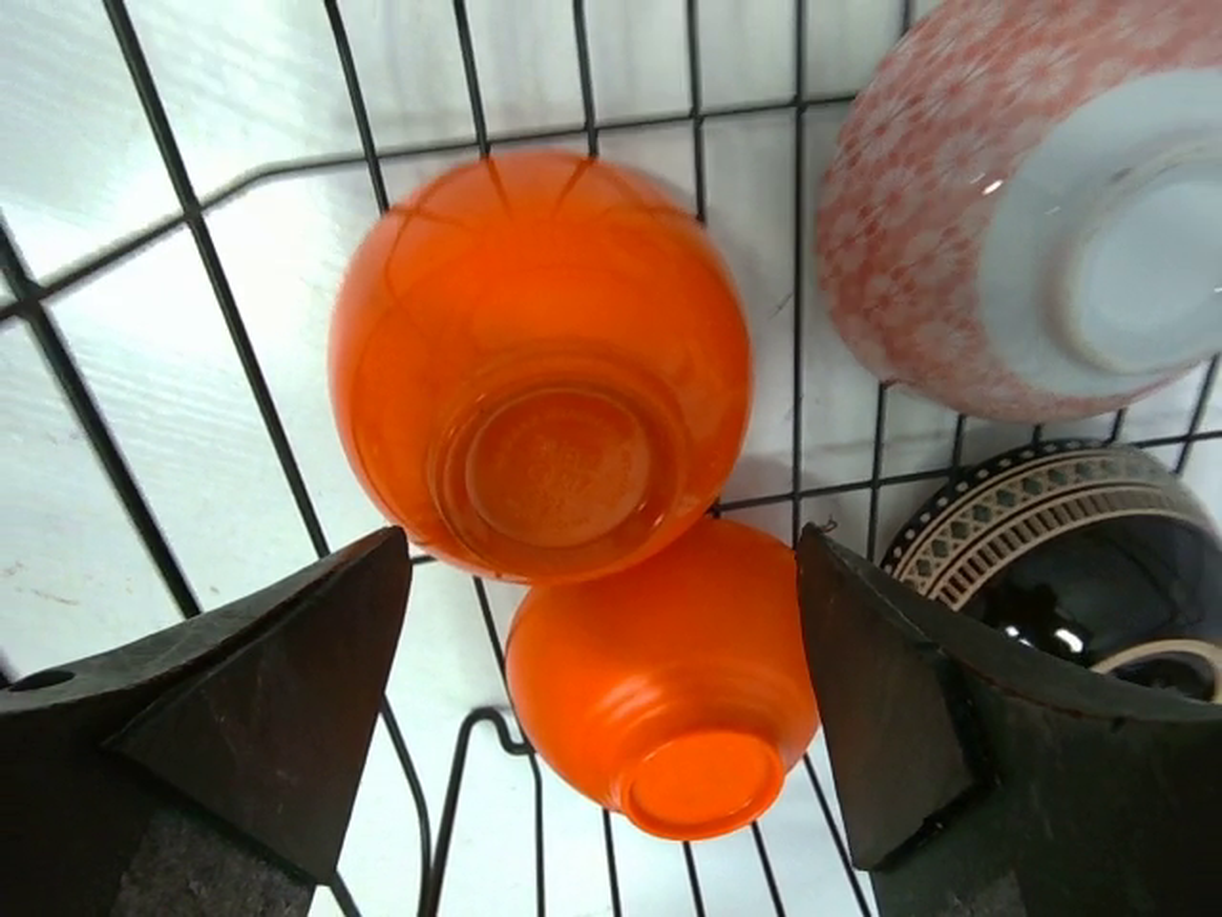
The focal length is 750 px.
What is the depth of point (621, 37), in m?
0.19
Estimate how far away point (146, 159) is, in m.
0.19
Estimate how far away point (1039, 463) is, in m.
0.23
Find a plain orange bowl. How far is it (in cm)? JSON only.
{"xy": [541, 348], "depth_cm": 14.5}
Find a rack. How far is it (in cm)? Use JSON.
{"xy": [31, 300], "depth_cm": 20.7}
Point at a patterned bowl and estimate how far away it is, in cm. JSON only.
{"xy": [1072, 545], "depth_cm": 21.3}
